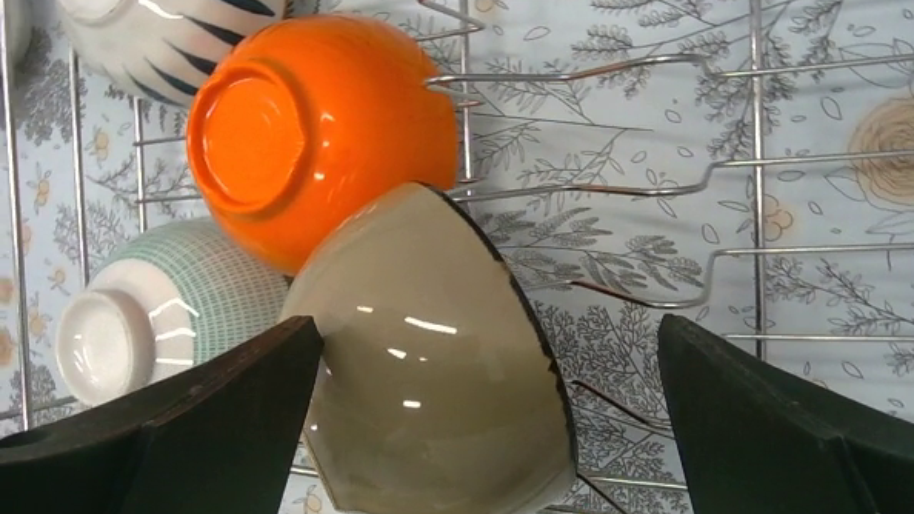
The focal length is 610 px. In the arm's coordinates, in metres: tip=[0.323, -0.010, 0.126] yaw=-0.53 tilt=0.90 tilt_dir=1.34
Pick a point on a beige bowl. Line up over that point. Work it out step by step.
Beige bowl: pixel (439, 428)
Spot straight below the gripper: (487, 329)
Gap right in the image ≈ -0.007 m
Gap up in the image ≈ -0.022 m
Image right, in the arm's axes = (cos(yaw), sin(yaw)) = (cos(-0.53), sin(-0.53)) = (0.863, -0.506)
Image up, in the arm's axes = (-sin(yaw), cos(yaw)) = (0.506, 0.863)
Move = gap right · image right + gap up · image up = -0.007 · (0.863, -0.506) + (-0.022) · (0.506, 0.863) = (-0.017, -0.015) m
New position = tip + move = (0.323, -0.010) + (-0.017, -0.015) = (0.306, -0.025) m
Length of the move = √((-0.017)² + (-0.015)²) = 0.023 m
Lined up before moving (within 0.02 m)? 0.023 ≥ 0.02, so no
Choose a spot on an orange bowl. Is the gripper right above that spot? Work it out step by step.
Orange bowl: pixel (319, 117)
Spot straight below the gripper: (487, 329)
Gap right in the image ≈ -0.075 m
Gap up in the image ≈ 0.064 m
Image right, in the arm's axes = (cos(yaw), sin(yaw)) = (cos(-0.53), sin(-0.53)) = (0.863, -0.506)
Image up, in the arm's axes = (-sin(yaw), cos(yaw)) = (0.506, 0.863)
Move = gap right · image right + gap up · image up = -0.075 · (0.863, -0.506) + 0.064 · (0.506, 0.863) = (-0.032, 0.093) m
New position = tip + move = (0.323, -0.010) + (-0.032, 0.093) = (0.291, 0.083) m
Length of the move = √((-0.032)² + 0.093²) = 0.098 m
Lined up (within 0.02 m)? 0.098 ≥ 0.02, so no
